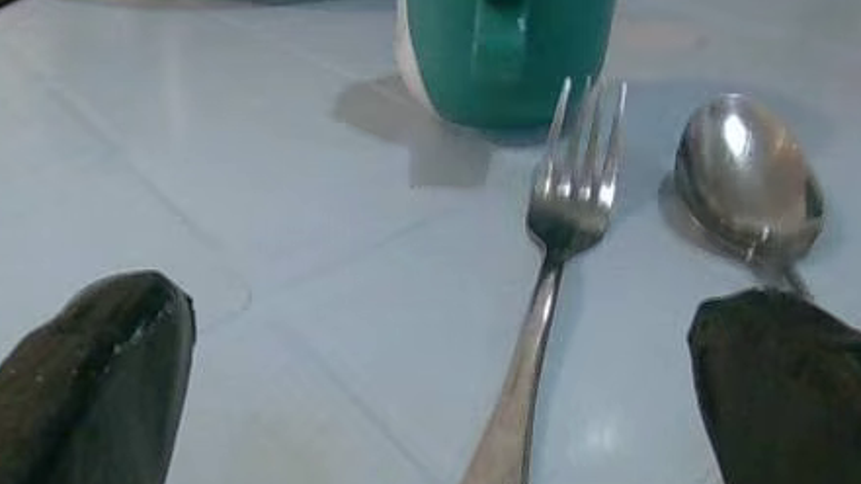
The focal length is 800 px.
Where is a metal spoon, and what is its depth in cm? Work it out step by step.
Pixel: (748, 188)
Opposite edges: (682, 137), (818, 228)
Size in the image = sqrt((818 - 682)**2 + (228 - 137)**2) = 164 px
Real size ~ 5.0 cm
Distance from the camera = focal length * real size / size in the image = 800 * 5.0 / 164 = 24.4 cm
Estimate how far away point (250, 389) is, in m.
0.178
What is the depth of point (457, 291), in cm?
20.9
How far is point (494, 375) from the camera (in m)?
0.180
